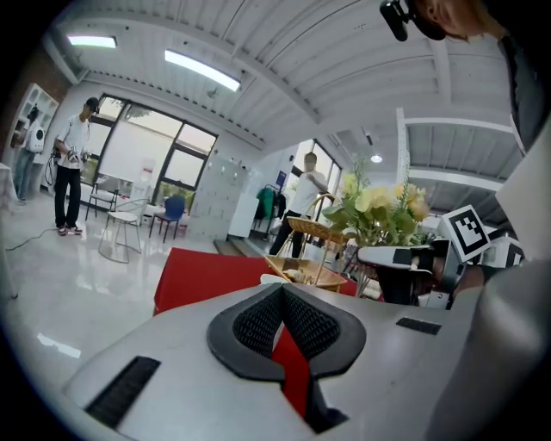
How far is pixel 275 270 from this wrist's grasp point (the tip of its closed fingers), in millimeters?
305

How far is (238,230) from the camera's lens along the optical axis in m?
2.939

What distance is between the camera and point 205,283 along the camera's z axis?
0.273 m

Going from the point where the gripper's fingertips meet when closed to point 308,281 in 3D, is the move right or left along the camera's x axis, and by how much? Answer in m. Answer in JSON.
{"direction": "right", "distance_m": 0.080}

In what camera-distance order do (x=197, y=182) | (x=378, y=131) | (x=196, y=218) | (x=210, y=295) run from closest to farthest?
1. (x=210, y=295)
2. (x=196, y=218)
3. (x=197, y=182)
4. (x=378, y=131)

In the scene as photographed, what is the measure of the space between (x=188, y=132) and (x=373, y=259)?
3.975 meters

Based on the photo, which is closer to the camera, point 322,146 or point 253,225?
point 253,225

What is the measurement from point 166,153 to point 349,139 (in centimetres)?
634.1

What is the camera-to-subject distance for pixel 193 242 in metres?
2.270

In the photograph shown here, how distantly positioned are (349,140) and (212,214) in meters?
5.884

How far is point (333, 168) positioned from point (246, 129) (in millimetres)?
4906

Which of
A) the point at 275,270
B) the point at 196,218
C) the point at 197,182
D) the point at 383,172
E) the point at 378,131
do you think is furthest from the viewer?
the point at 383,172

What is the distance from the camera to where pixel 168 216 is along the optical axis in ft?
6.111

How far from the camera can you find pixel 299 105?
5.213 feet

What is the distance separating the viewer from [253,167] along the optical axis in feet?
11.059

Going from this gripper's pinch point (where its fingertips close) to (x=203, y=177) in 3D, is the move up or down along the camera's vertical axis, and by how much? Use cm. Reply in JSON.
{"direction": "up", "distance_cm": 90.9}

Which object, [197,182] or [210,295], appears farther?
[197,182]

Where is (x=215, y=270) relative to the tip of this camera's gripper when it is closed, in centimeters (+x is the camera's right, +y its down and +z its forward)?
(-19.8, 10.0, 24.9)

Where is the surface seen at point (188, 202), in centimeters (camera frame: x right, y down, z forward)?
(-225.1, -42.3, 285.6)

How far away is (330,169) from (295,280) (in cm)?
674.6

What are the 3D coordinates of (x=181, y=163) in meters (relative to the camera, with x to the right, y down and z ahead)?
(-2.349, -1.371, 2.576)

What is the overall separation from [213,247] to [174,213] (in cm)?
98.3

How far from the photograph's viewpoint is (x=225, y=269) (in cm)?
38.7

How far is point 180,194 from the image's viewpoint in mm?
2711

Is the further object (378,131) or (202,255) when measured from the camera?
(378,131)

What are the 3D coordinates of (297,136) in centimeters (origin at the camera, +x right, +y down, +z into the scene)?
(40.2, -175.8, 245.6)

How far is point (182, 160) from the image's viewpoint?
8.486 feet
